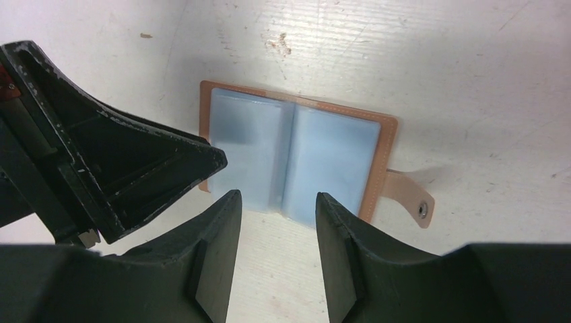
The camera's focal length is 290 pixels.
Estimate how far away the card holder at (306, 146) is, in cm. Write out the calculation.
Actual size ~ 10.0 cm
Edges: (302, 222), (326, 102)
Size in the image = sqrt((326 - 302)**2 + (222 - 102)**2) = 122 px
Distance = focal length * actual size / size in the image = 290 * 10.0 / 122 = 23.8 cm
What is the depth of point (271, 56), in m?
0.222
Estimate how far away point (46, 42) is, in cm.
29.3
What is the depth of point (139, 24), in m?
0.251
